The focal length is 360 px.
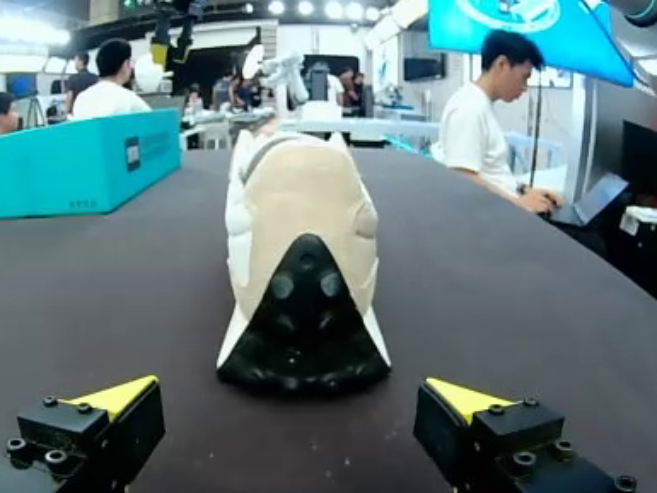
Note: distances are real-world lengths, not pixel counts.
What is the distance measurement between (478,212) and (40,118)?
410.1cm

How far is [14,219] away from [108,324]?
0.422m

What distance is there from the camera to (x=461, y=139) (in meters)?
1.141

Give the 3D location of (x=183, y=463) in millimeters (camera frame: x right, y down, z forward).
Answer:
(-61, 95, 128)

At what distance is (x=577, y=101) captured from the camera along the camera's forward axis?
1.451 metres

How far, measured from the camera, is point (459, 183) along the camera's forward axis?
68.2 centimetres

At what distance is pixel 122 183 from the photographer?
0.477 m

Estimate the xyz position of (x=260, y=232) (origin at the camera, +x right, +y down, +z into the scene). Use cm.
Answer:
(-2.9, -0.6, 15.4)

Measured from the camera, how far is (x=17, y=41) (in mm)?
3602

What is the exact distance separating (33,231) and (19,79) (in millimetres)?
6534

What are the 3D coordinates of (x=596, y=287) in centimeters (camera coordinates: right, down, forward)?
(27.4, 4.1, 29.1)

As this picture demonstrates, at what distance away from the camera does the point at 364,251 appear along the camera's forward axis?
16.3 centimetres

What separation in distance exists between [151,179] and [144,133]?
88mm

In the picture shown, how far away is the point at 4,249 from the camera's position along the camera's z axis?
1.024 feet

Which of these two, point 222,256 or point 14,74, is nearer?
point 222,256

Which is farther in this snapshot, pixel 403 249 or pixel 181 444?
pixel 403 249

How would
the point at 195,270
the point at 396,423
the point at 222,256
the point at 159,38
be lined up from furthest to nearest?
the point at 159,38 > the point at 222,256 > the point at 195,270 > the point at 396,423

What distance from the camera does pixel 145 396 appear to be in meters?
0.093

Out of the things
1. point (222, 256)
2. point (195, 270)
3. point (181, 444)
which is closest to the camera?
point (181, 444)

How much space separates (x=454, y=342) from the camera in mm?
221

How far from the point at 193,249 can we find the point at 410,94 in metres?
6.214

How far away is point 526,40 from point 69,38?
23.012 feet

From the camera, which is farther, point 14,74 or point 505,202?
point 14,74
